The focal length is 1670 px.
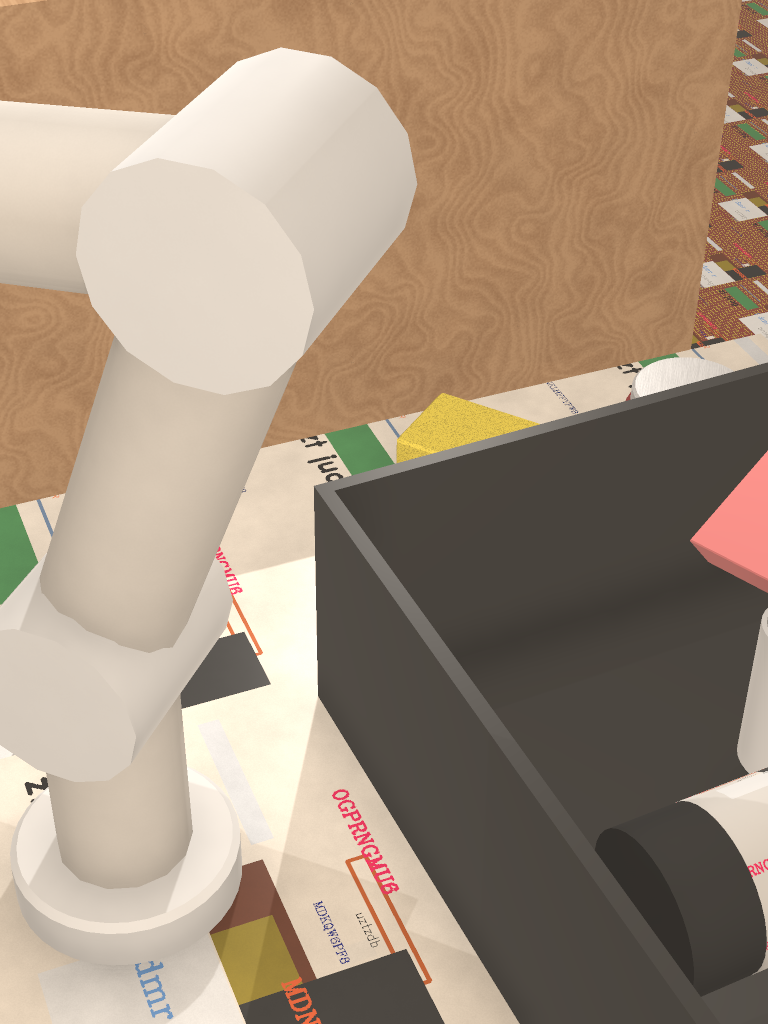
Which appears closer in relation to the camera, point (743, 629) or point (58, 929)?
point (58, 929)

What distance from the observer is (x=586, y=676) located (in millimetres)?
1084

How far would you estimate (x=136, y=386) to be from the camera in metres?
0.681

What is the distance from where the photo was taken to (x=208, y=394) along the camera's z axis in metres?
0.671

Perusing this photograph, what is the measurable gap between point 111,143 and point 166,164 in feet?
0.200

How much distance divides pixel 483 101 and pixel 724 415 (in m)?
0.383

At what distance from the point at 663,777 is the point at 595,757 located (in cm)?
4.3

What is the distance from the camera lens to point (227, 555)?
1.181m

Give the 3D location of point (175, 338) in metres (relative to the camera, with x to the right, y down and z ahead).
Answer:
(-0.079, -0.066, 0.635)

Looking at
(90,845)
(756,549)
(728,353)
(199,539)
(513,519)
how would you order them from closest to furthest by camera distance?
(199,539)
(90,845)
(756,549)
(513,519)
(728,353)

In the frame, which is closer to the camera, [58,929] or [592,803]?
[58,929]

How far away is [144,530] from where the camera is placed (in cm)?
73.0

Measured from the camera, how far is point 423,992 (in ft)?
2.938

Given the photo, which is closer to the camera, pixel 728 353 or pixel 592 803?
pixel 592 803

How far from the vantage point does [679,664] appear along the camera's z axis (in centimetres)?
109.3

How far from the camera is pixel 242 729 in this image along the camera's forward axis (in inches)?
41.24

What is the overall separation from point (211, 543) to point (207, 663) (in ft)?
1.150

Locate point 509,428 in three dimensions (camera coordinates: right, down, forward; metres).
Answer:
(0.094, -0.063, 1.250)

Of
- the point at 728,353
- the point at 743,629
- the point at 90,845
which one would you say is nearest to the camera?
the point at 90,845

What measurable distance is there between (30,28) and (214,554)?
52.7 centimetres

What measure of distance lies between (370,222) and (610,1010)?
0.377 m

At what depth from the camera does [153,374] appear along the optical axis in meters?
0.673

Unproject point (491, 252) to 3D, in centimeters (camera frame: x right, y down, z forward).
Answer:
(9.0, -21.8, 140.3)
